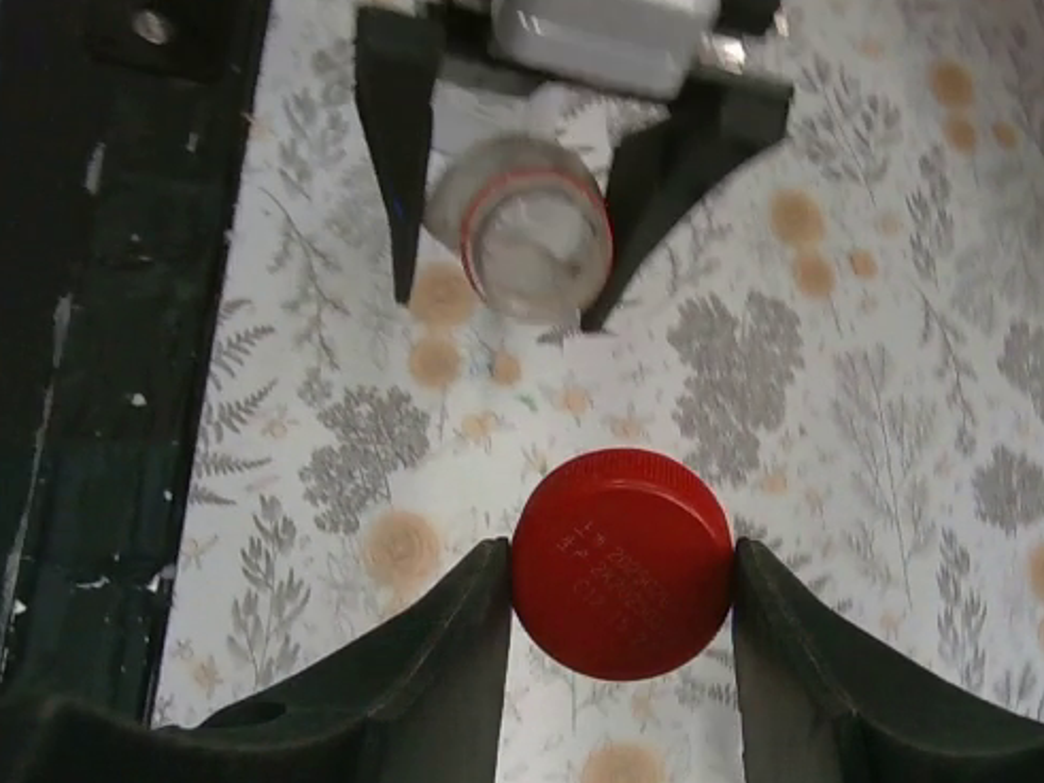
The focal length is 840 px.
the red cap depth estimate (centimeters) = 13.8
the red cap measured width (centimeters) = 3.6
